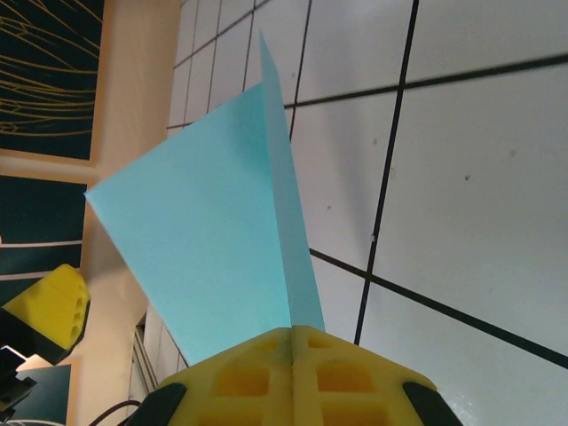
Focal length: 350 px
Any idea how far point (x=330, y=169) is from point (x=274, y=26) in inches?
6.1 in.
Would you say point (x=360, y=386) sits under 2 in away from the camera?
No.
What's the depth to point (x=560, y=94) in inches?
4.7 in.
